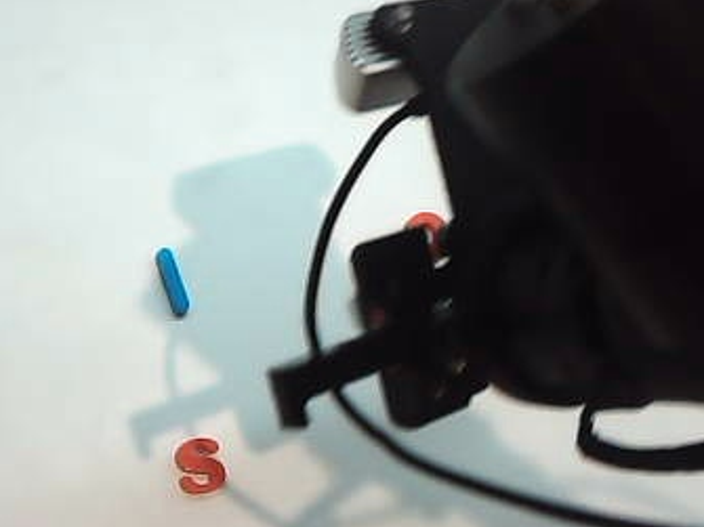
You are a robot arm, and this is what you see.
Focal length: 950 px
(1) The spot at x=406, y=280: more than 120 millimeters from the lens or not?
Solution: Yes.
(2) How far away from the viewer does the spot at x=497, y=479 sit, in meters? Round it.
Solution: 0.46 meters.
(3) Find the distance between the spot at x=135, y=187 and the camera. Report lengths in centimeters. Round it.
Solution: 45 centimeters.
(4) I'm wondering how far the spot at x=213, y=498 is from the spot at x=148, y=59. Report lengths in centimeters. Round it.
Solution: 22 centimeters.
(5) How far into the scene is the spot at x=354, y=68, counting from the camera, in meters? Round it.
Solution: 0.28 meters.
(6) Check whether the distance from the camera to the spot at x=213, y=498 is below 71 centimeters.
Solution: Yes.
